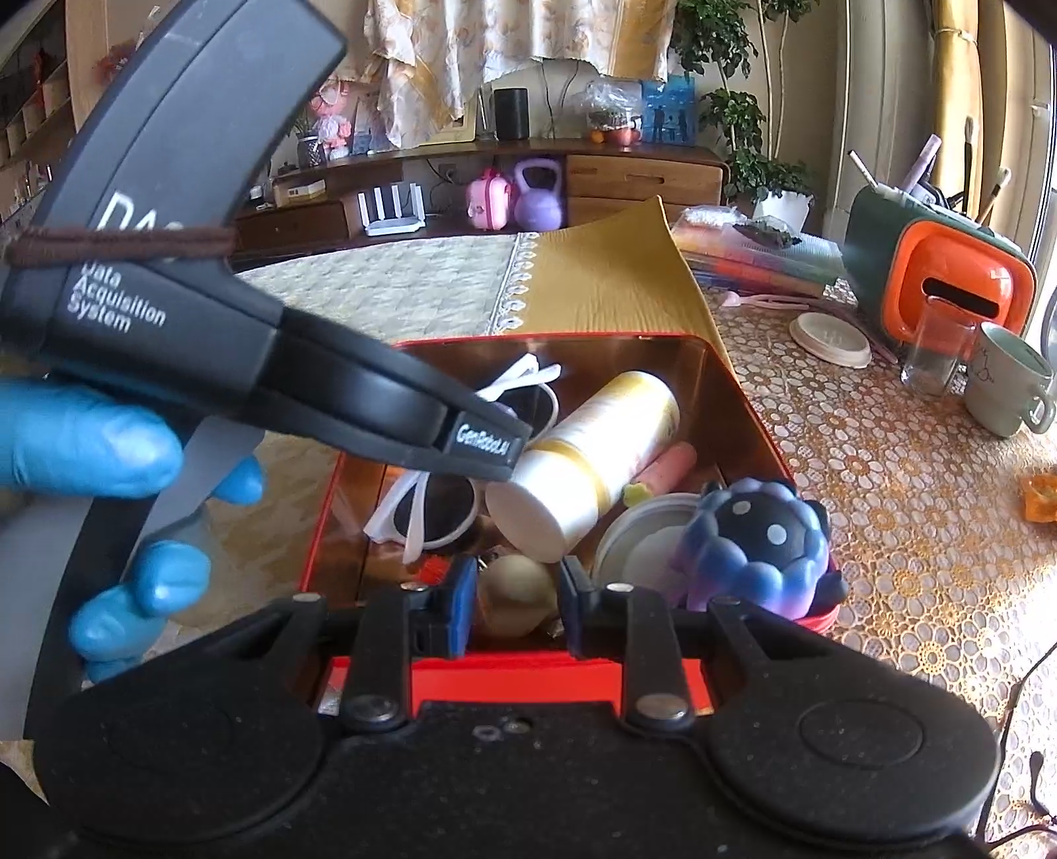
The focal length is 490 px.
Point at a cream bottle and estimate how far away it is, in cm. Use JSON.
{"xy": [595, 456], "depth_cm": 20.6}
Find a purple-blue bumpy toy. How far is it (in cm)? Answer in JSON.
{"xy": [760, 549], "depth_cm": 12.9}
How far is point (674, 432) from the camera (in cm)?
24.3
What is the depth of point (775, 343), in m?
0.383
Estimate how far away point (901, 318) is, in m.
0.336
